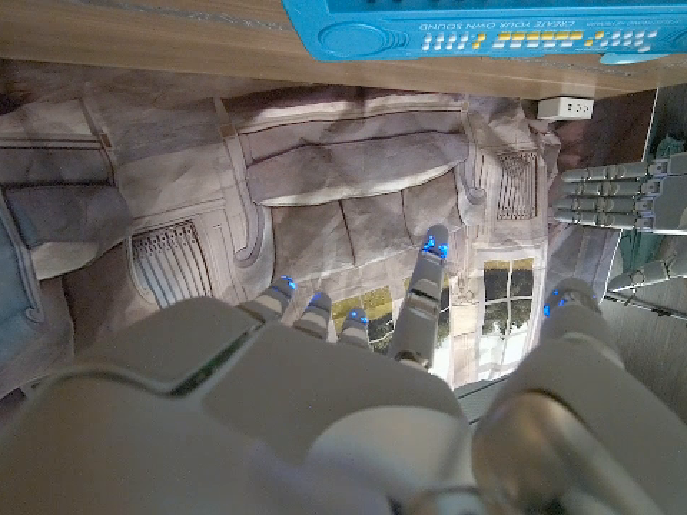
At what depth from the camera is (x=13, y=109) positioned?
0.562 meters

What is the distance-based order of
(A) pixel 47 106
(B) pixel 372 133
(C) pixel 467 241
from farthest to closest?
(C) pixel 467 241
(B) pixel 372 133
(A) pixel 47 106

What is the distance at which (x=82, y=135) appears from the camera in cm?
57.3

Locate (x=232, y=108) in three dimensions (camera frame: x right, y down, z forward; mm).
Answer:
(-194, -249, 616)

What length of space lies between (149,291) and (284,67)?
0.428 metres

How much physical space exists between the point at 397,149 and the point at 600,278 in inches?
32.77

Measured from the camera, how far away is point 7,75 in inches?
21.72

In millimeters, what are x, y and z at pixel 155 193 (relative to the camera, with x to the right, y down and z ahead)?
(-310, -98, 588)

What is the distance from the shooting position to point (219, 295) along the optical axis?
71.3 cm

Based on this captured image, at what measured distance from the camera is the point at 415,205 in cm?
83.0

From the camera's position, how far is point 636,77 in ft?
1.947

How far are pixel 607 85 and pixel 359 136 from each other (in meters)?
0.575

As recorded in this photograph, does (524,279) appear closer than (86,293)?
No

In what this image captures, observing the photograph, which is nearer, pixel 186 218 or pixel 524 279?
pixel 186 218

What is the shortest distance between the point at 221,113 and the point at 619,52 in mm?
585

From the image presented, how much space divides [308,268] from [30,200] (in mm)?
460

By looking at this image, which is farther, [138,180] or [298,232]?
[298,232]

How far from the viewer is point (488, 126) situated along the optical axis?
2.682ft

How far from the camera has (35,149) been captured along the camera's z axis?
0.577 meters

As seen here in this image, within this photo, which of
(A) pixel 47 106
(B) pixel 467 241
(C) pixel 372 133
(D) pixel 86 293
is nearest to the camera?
(A) pixel 47 106

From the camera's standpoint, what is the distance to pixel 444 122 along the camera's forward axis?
0.791 m

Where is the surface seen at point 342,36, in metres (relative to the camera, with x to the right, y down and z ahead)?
(0.002, -0.177, 0.284)

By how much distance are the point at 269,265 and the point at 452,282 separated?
1.711 ft
